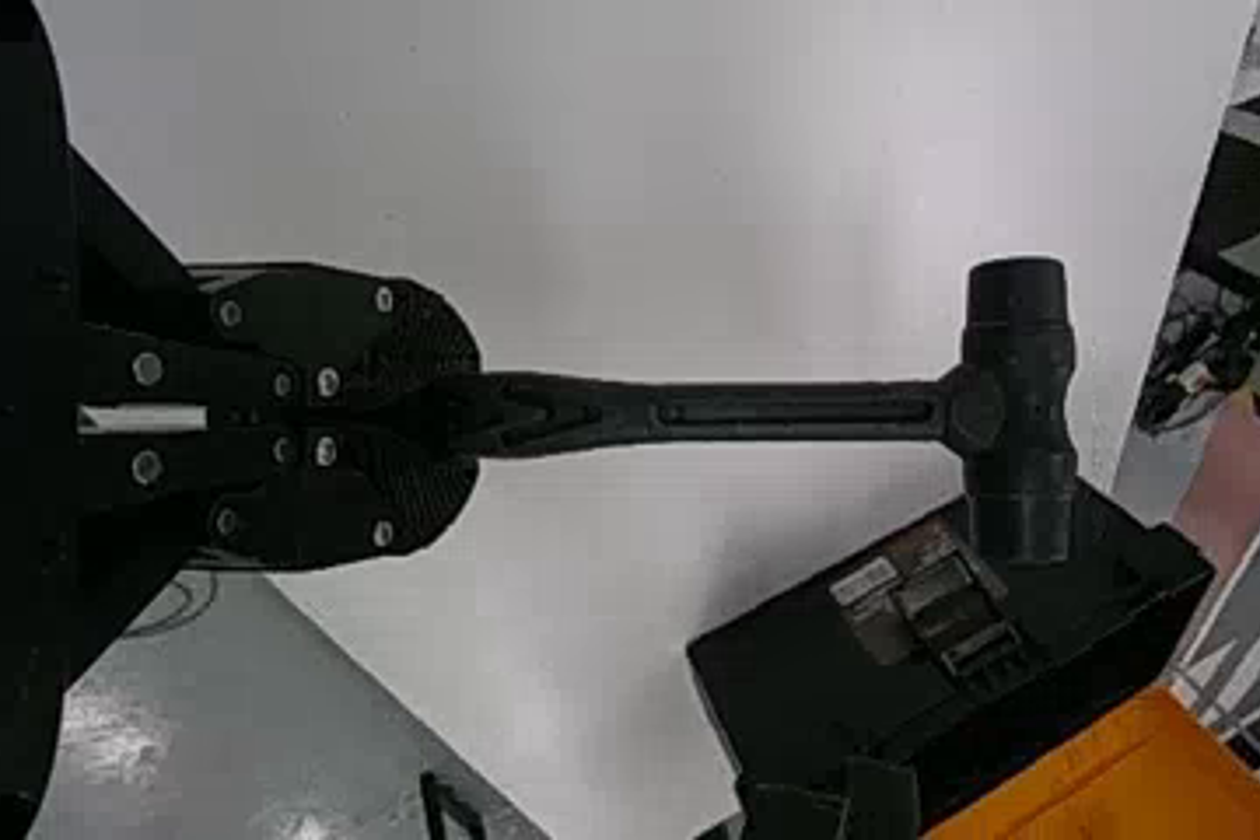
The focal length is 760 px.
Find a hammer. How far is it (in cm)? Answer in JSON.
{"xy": [988, 411], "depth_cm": 17.4}
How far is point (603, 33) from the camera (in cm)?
27.6
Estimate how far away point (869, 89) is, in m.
0.341
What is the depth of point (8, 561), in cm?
8.2
